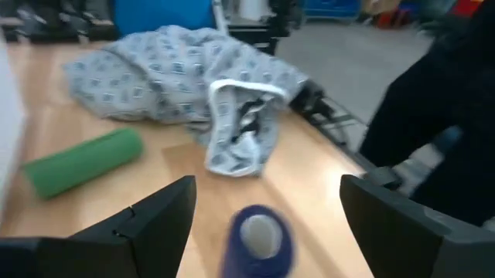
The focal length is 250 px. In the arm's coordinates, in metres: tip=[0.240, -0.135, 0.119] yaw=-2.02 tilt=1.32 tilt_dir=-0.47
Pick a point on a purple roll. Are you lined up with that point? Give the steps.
Purple roll: at (257, 241)
Going straight down, the gripper lands at: (263, 226)
Error right in the image ≈ -0.003 m
Error up in the image ≈ -0.008 m
Image right, in the arm's axes = (cos(yaw), sin(yaw)) = (cos(-2.02), sin(-2.02)) = (-0.434, -0.901)
Image up, in the arm's axes = (-sin(yaw), cos(yaw)) = (0.901, -0.434)
Move = error right * image right + error up * image up = -0.003 * (-0.434, -0.901) + (-0.008) * (0.901, -0.434) = (-0.006, 0.006) m
Goal = tip + move = (0.240, -0.135) + (-0.006, 0.006) = (0.234, -0.129) m
Length of the move = sqrt((-0.006)^2 + 0.006^2) = 0.008 m
Lined up (within 0.02 m)? 0.008 < 0.02, so yes
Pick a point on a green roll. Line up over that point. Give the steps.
Green roll: at (83, 161)
Going straight down, the gripper lands at: (263, 226)
Error right in the image ≈ -0.167 m
Error up in the image ≈ 0.113 m
Image right, in the arm's axes = (cos(yaw), sin(yaw)) = (cos(-2.02), sin(-2.02)) = (-0.434, -0.901)
Image up, in the arm's axes = (-sin(yaw), cos(yaw)) = (0.901, -0.434)
Move = error right * image right + error up * image up = -0.167 * (-0.434, -0.901) + 0.113 * (0.901, -0.434) = (0.174, 0.101) m
Goal = tip + move = (0.240, -0.135) + (0.174, 0.101) = (0.414, -0.034) m
Length of the move = sqrt(0.174^2 + 0.101^2) = 0.201 m
Lined up already (within 0.02 m)? 0.201 >= 0.02, so no
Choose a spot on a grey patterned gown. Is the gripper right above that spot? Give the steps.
Grey patterned gown: at (186, 88)
Going straight down, the gripper lands at: (263, 226)
Error right in the image ≈ -0.085 m
Error up in the image ≈ 0.218 m
Image right, in the arm's axes = (cos(yaw), sin(yaw)) = (cos(-2.02), sin(-2.02)) = (-0.434, -0.901)
Image up, in the arm's axes = (-sin(yaw), cos(yaw)) = (0.901, -0.434)
Move = error right * image right + error up * image up = -0.085 * (-0.434, -0.901) + 0.218 * (0.901, -0.434) = (0.233, -0.018) m
Goal = tip + move = (0.240, -0.135) + (0.233, -0.018) = (0.473, -0.153) m
Length of the move = sqrt(0.233^2 + (-0.018)^2) = 0.234 m
Lined up (within 0.02 m)? 0.234 >= 0.02, so no
